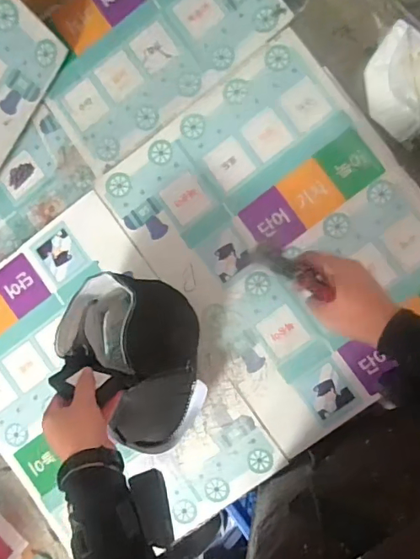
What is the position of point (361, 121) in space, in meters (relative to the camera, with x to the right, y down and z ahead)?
(0.229, -0.235, 0.730)

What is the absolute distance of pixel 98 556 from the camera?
43.9 centimetres

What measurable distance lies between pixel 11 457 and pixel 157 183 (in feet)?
1.70

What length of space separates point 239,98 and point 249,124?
0.144 feet

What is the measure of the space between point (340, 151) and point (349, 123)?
0.137 feet

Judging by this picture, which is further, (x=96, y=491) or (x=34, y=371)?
(x=34, y=371)

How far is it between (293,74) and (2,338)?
0.63 meters

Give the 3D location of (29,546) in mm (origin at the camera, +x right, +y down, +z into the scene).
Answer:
(-307, 460, 806)

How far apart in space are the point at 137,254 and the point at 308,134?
0.33m

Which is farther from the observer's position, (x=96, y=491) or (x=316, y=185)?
(x=316, y=185)

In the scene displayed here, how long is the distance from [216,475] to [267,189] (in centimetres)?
45.9

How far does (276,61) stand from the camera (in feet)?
2.48

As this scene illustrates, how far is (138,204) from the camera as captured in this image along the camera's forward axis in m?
0.79

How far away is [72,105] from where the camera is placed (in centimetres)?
81.7

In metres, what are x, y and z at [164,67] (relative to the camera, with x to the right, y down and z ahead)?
(-0.068, -0.333, 0.796)

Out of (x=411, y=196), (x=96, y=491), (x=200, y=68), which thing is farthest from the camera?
(x=200, y=68)

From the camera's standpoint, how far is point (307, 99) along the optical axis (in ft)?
2.45

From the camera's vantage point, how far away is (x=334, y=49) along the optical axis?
0.78 m

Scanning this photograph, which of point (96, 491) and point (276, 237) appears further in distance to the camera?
point (276, 237)

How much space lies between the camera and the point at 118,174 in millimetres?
795

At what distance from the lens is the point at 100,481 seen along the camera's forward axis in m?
0.48

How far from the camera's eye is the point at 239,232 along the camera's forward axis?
2.478ft

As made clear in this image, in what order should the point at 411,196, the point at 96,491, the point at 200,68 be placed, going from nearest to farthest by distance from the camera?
the point at 96,491 → the point at 411,196 → the point at 200,68
